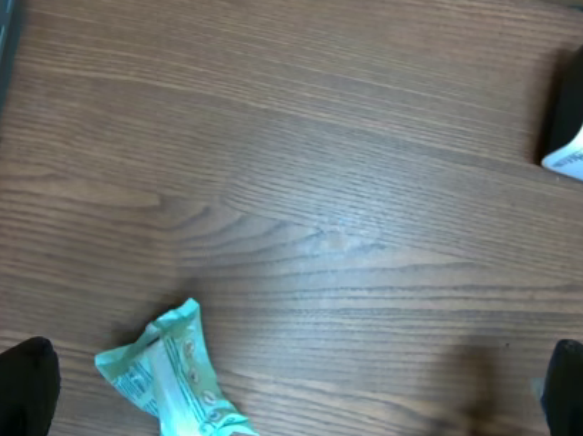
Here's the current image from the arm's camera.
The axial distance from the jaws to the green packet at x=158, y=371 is 0.16 m.
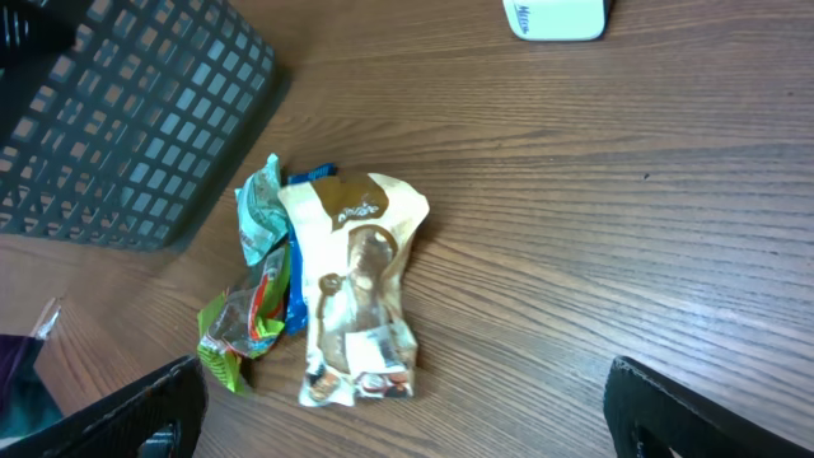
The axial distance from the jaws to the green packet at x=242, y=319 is 0.28 m.
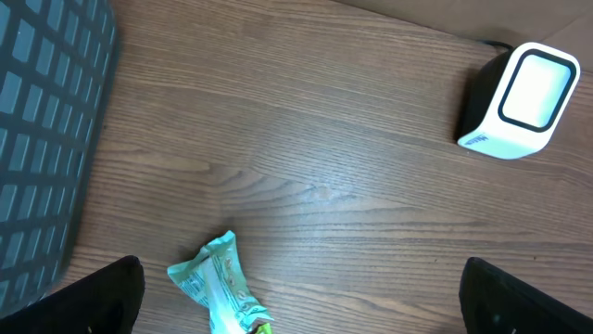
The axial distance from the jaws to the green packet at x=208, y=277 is 0.16 m.
